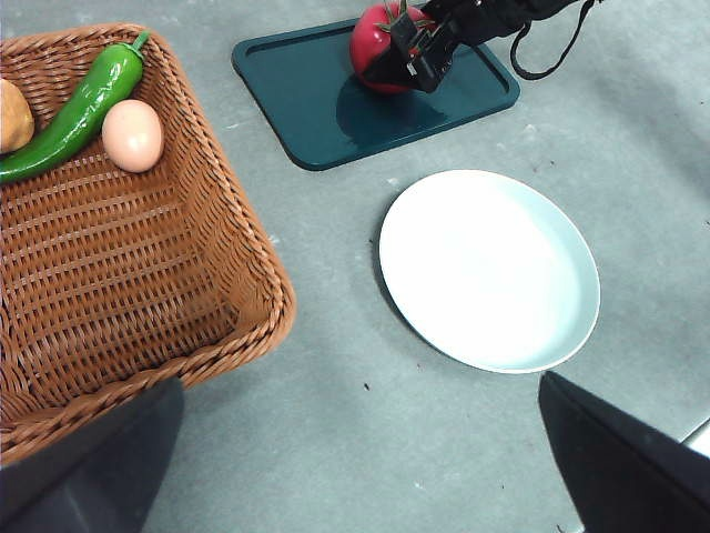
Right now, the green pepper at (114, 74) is 36.1 cm from the gripper tips.
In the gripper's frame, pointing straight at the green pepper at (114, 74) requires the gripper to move up.
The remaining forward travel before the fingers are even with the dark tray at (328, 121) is 38.4 cm.
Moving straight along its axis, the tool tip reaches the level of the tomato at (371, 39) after 39.1 cm.
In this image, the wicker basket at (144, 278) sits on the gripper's left.
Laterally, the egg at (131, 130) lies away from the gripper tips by 17.0 cm left.
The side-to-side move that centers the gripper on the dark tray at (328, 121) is 3.4 cm left.
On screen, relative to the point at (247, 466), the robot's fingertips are higher.
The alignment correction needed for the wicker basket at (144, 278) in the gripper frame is 15.7 cm left and 6.2 cm down.
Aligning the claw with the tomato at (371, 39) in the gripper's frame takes 0.6 cm right and 10.3 cm up.
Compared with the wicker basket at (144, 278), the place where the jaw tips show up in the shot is lower.
